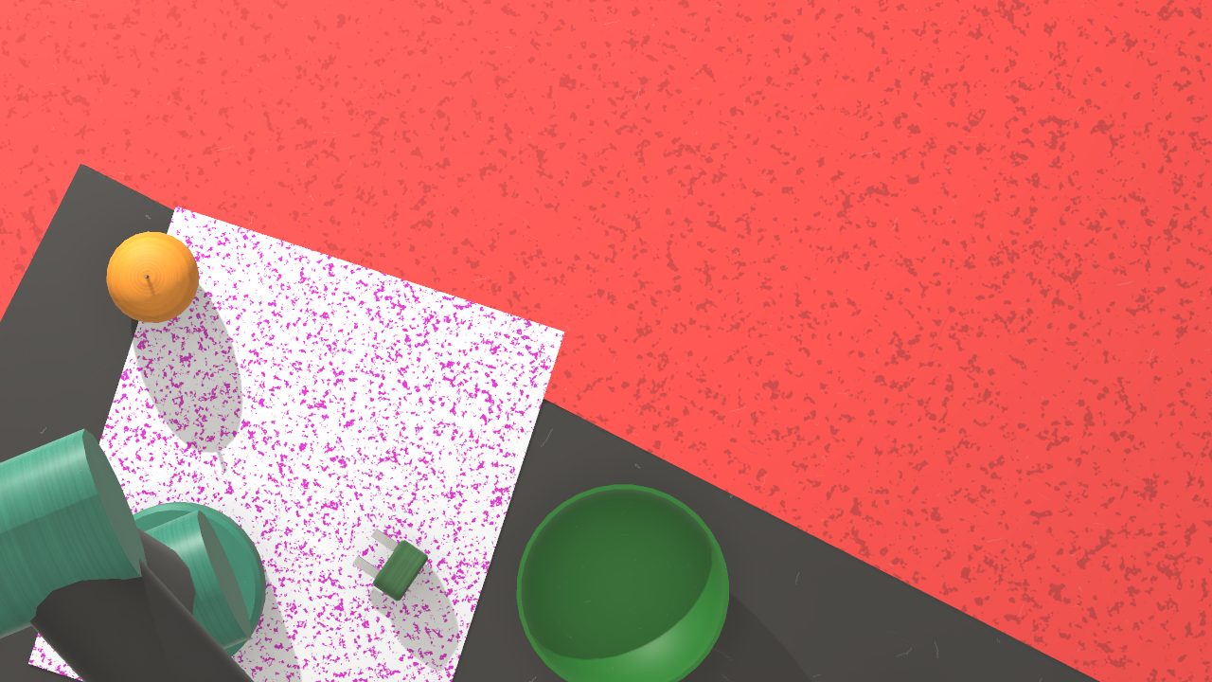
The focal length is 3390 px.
Can you tell how far the bowl at (622, 587) is from the camera?
(A) 4 feet
(B) 1 foot
(C) 8 feet
(D) 2 feet
(C)
Distance of the surface at (1155, 36) from the lens?
(A) 10 feet
(B) 4 feet
(A)
What's the depth of the charger at (395, 566) in this frame?
(A) 11 feet
(B) 7 feet
(B)
Tell me the distance between the camera and the surface at (134, 507).
(A) 16 feet
(B) 8 feet
(C) 4 feet
(B)
I'd like the distance from the camera to the surface at (83, 47).
(A) 10 feet
(B) 5 feet
(A)
Say the depth of the surface at (721, 629).
(A) 7 feet
(B) 4 feet
(A)
How far away does the surface at (290, 278) sit from the point where this was shot?
(A) 4 feet
(B) 2 feet
(C) 8 feet
(C)
